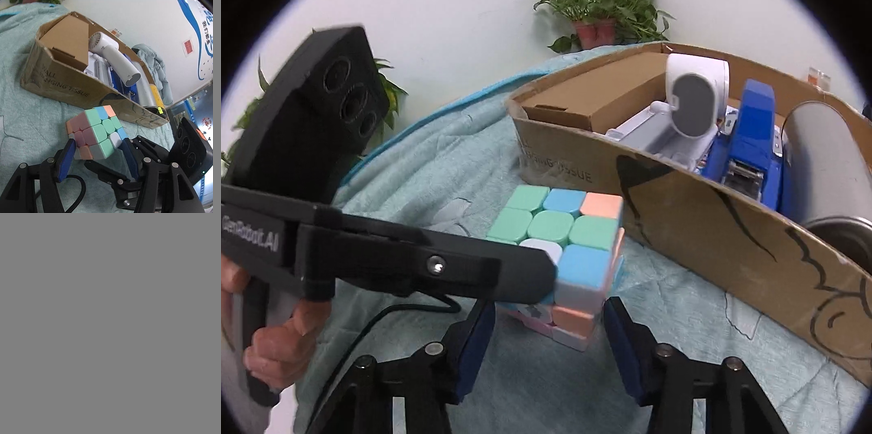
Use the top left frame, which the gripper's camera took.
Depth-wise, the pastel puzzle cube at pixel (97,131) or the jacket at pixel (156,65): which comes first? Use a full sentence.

Looking at the pastel puzzle cube at pixel (97,131) and the jacket at pixel (156,65), what sits nearer the lens is the pastel puzzle cube.

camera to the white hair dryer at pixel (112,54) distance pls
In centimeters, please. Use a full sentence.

The range from the camera to the white hair dryer at pixel (112,54) is 18.9 centimeters.

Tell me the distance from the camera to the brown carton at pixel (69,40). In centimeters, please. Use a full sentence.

The camera depth at the brown carton at pixel (69,40) is 13.3 centimeters.

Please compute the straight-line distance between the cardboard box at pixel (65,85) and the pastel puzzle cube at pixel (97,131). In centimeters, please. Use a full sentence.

The cardboard box at pixel (65,85) and the pastel puzzle cube at pixel (97,131) sit about 7.2 centimeters from each other.

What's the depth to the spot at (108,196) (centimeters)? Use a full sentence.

The camera sees the spot at (108,196) at a depth of 12.7 centimeters.

